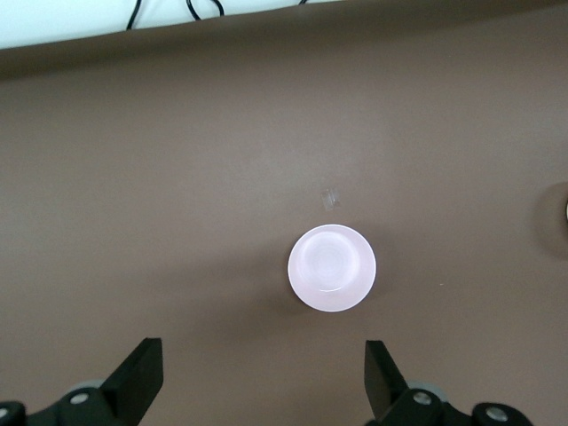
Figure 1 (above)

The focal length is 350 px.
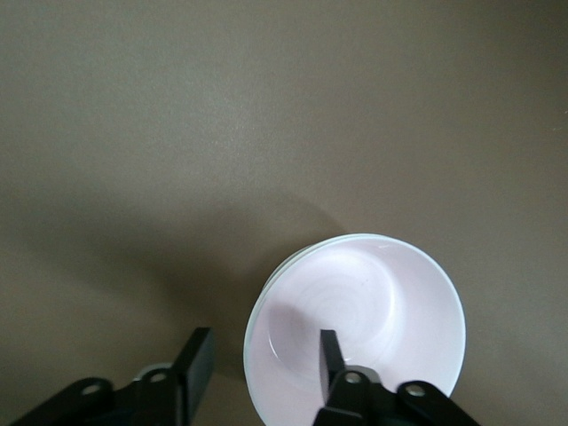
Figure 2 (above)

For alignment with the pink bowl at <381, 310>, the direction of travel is right.
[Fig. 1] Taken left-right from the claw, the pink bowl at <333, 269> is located 0.08 m right.
